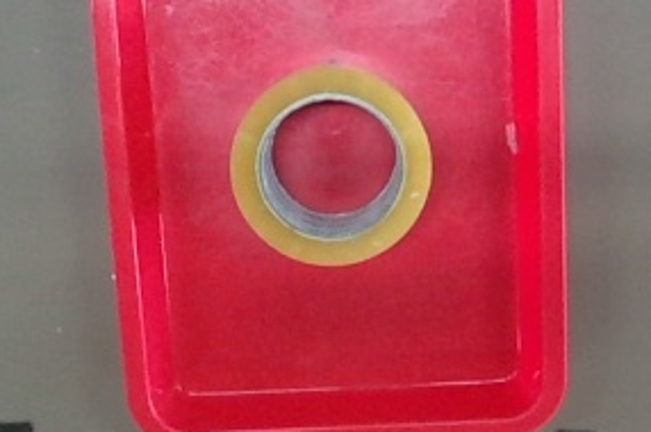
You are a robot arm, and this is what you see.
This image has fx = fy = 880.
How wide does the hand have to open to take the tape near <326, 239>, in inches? 4.4
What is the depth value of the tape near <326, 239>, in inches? 19.4
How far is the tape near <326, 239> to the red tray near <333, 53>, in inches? 4.5
